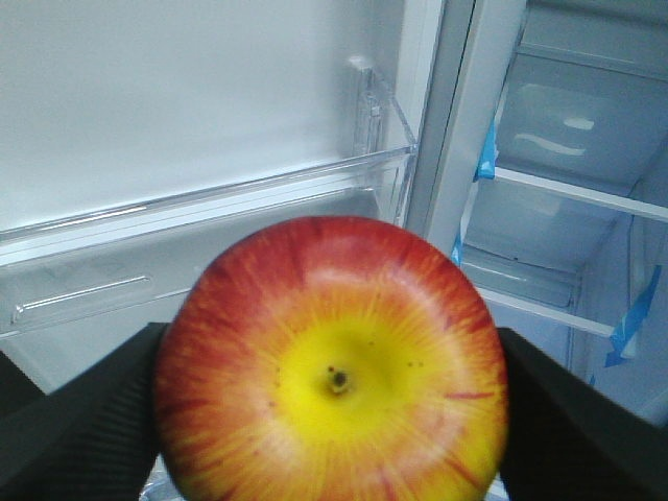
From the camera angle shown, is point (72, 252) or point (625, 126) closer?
point (72, 252)

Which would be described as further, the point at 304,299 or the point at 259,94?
the point at 259,94

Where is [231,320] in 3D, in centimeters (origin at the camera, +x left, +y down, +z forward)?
(1.8, 1.6, 9.0)

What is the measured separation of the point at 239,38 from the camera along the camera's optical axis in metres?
0.317

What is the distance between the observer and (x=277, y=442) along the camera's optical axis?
8.1 centimetres

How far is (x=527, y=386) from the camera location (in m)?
0.094

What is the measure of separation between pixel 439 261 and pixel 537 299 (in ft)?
3.794

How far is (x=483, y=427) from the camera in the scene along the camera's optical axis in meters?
0.087

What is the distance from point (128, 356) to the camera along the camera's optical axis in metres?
0.095

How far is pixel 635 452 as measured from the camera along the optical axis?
2.80 inches

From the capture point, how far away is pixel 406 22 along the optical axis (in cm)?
30.2

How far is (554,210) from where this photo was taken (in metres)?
1.072

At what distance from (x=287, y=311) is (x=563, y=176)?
1.019m

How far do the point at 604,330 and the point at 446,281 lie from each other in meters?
0.817

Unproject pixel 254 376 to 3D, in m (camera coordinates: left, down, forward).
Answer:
(0.013, 0.025, 0.088)

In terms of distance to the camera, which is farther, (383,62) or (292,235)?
(383,62)

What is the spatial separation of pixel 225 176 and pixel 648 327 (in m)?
0.676
